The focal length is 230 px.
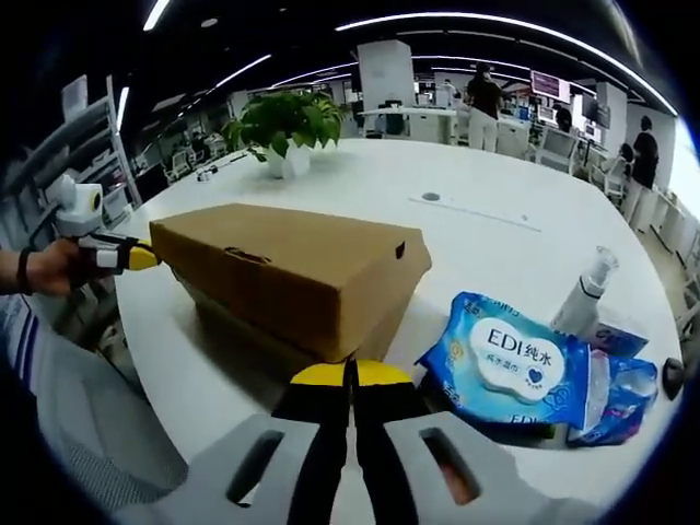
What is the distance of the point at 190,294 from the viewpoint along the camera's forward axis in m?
0.290

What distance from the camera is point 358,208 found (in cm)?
46.2

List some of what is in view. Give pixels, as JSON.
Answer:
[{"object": "white spray bottle", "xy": [587, 287]}]

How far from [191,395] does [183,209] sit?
29.47 inches

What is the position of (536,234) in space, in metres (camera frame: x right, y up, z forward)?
(0.348, 0.045, 0.329)

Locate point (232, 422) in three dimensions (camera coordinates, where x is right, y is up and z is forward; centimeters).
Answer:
(-11.9, -16.5, 16.4)

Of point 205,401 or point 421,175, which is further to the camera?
point 421,175

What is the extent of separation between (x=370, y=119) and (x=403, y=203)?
453.2cm

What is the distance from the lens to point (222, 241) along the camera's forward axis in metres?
0.152

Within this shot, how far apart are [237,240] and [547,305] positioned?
35.4 cm

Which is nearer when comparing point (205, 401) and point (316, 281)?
point (316, 281)

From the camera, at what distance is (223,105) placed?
4.622 m

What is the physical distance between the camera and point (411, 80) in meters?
4.027

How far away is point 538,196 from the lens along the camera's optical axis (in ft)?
1.461

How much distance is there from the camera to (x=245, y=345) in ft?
0.786

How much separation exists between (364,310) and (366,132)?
473.9 cm

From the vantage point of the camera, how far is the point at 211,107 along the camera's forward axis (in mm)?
4440

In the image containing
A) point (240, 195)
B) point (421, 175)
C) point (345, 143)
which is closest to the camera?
point (421, 175)
